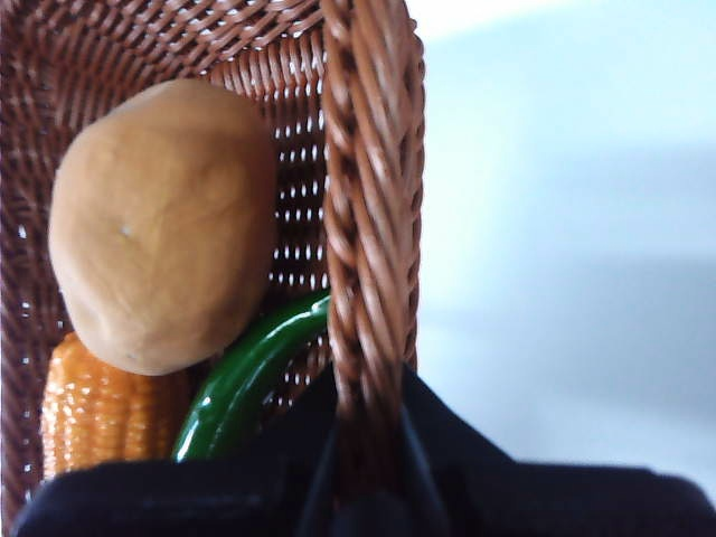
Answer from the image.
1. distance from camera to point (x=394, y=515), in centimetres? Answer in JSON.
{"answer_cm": 8.1}
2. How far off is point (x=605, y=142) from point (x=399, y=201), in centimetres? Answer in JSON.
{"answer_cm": 21.4}
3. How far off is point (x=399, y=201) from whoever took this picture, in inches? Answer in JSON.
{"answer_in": 3.8}
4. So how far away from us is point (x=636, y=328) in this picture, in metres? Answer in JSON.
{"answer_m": 0.239}
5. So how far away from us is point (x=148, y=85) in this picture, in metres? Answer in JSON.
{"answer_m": 0.214}
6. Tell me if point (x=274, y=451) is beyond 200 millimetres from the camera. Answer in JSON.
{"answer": false}
